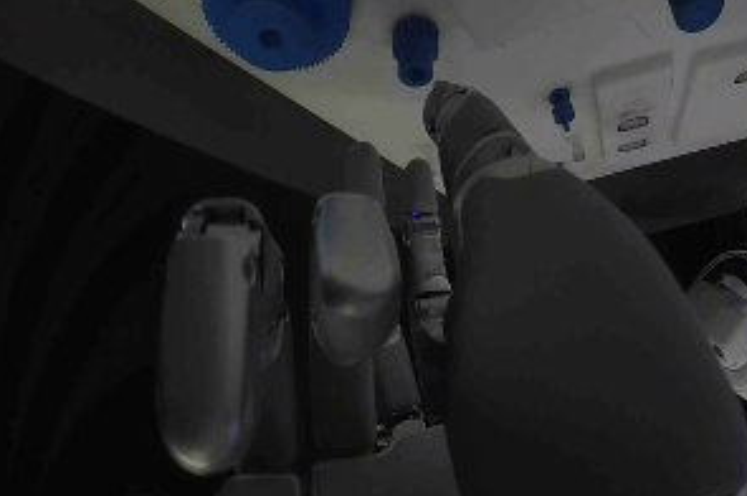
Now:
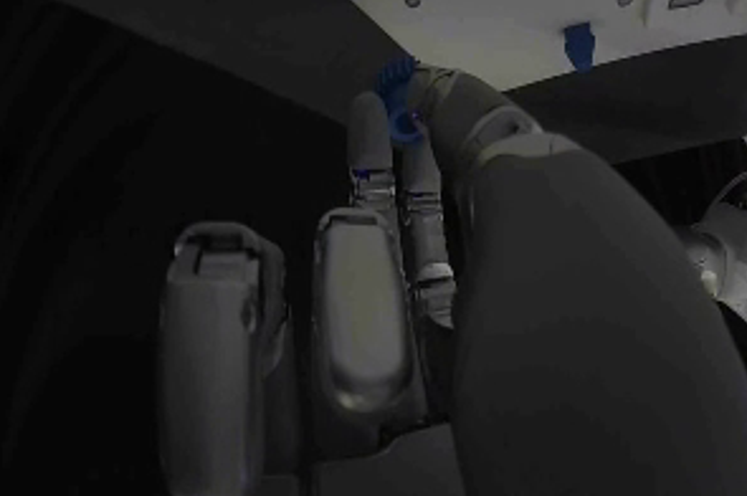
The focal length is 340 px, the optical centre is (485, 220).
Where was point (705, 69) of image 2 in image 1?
[671, 175]
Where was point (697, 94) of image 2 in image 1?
[672, 191]
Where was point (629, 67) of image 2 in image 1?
[603, 182]
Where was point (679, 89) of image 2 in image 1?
[654, 190]
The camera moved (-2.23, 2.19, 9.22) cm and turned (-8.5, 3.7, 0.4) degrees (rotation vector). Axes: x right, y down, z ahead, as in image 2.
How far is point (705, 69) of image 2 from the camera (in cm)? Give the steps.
Match in image 1: (671, 175)
Lens distortion: too large to triangulate
Depth by eye ≈ 29.7 cm
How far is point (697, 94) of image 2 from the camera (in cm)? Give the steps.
Match in image 1: (672, 191)
Lens distortion: too large to triangulate
Depth by eye ≈ 36.0 cm
